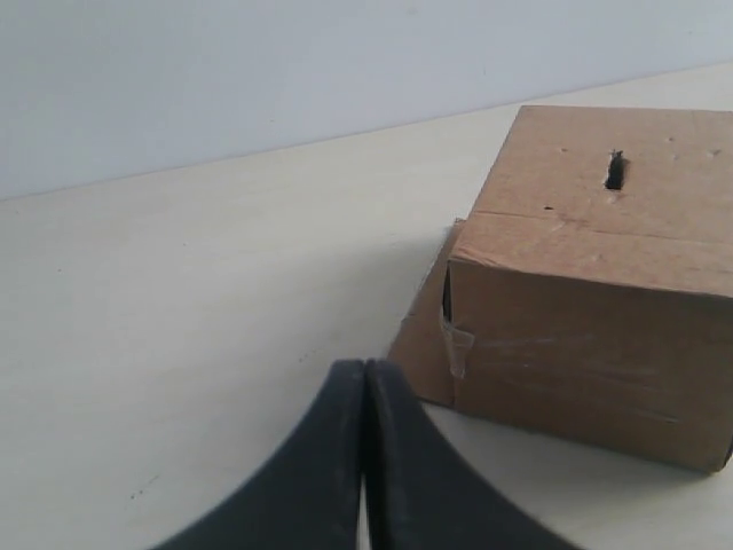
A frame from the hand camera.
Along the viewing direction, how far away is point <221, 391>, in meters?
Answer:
0.368
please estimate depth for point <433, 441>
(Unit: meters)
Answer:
0.084
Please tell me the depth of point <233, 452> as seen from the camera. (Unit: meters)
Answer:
0.329
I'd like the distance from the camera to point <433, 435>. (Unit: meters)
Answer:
0.086
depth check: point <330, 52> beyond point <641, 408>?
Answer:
yes
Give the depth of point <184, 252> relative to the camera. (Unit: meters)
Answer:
0.512
